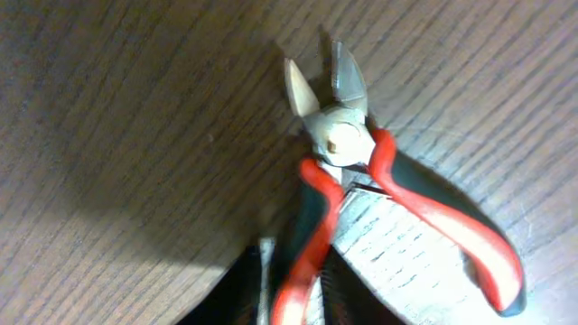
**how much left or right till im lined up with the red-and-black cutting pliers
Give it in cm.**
right: 1.6 cm

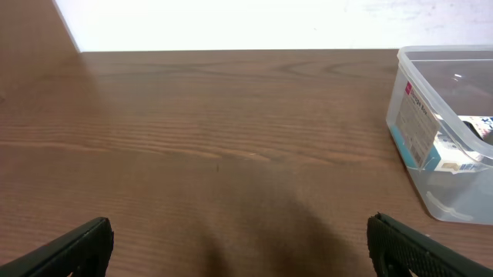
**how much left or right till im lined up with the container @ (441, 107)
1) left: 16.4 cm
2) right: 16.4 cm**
2

